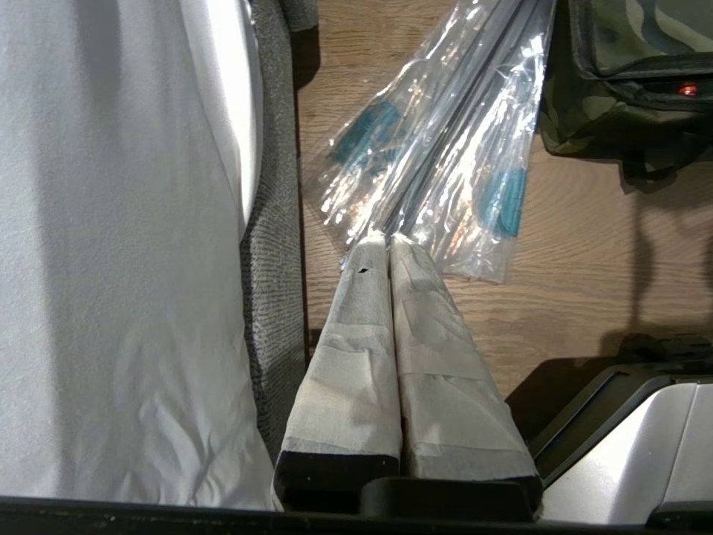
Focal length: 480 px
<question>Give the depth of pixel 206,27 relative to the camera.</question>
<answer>23.4 cm</answer>
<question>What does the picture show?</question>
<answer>A gripper with two tape-wrapped fingers points at clear plastic packaging on a wood floor, with a white sheet over a grey fabric edge on the left, a camouflage bag at the upper right and a silver and black object at the lower right.</answer>
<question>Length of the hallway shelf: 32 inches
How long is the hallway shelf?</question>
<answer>The hallway shelf is 32 inches long.</answer>
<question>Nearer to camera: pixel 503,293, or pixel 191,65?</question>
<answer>pixel 191,65</answer>
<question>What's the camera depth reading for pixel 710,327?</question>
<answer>64.1 cm</answer>
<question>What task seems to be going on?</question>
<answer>The gripper seems to be picking up or handling the clear plastic packaging on the floor.</answer>
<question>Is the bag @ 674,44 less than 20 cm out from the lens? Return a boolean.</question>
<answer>false</answer>
